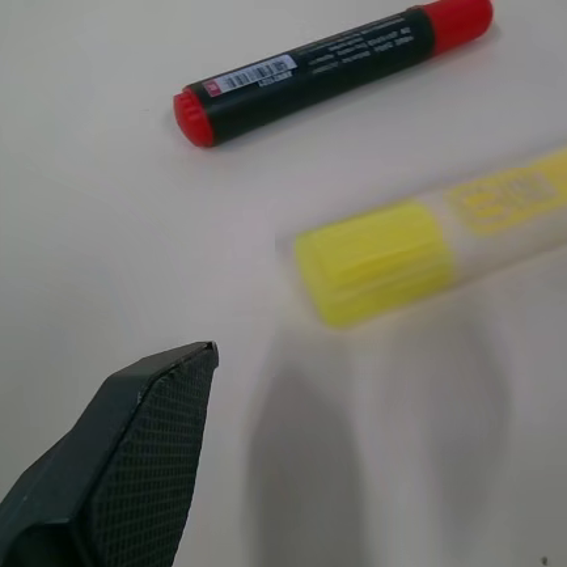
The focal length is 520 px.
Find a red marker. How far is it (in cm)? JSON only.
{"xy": [331, 66], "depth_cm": 16.4}
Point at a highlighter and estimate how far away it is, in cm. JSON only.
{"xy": [475, 223], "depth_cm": 13.7}
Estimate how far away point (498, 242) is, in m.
0.14
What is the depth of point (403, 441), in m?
0.11
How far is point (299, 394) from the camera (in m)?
0.12
